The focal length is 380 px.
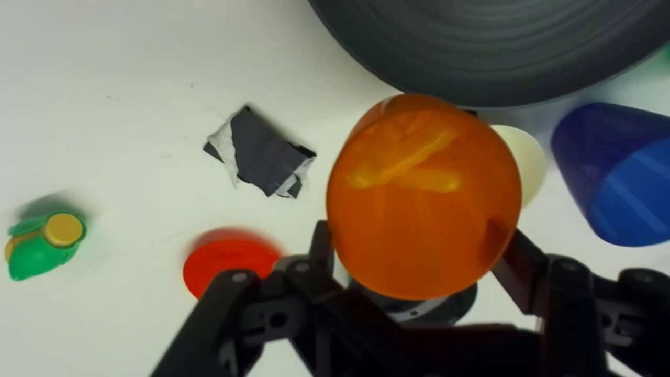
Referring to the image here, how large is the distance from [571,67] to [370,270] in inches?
7.07

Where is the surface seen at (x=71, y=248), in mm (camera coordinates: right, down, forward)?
(-208, 47, 302)

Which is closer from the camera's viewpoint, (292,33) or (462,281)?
(462,281)

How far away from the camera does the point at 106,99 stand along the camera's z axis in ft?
0.87

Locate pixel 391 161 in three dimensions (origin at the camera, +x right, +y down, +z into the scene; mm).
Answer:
(21, -11, 143)

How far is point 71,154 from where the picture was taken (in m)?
0.29

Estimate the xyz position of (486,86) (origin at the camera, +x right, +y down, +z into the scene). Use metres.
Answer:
(0.093, -0.064, 0.239)

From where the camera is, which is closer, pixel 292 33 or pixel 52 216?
pixel 292 33

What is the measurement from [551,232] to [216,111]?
29.3cm

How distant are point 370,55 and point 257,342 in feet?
0.56

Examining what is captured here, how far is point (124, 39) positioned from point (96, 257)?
0.21m

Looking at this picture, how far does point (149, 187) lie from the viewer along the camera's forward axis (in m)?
0.31

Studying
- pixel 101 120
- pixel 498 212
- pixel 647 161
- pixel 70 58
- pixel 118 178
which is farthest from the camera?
pixel 118 178

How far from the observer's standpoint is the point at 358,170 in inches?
5.67

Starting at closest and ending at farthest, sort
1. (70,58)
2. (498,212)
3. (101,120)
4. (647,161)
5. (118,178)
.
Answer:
(498,212) → (647,161) → (70,58) → (101,120) → (118,178)

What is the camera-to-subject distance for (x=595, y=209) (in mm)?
229

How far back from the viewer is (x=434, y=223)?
0.502ft

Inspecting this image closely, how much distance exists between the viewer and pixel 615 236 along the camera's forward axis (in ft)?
0.77

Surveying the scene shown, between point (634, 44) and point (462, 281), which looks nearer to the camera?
point (462, 281)

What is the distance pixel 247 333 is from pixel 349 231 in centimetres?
5.8

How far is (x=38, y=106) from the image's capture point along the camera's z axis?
26.8 centimetres

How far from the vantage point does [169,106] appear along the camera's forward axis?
0.878ft

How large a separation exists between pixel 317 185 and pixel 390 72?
0.11 meters
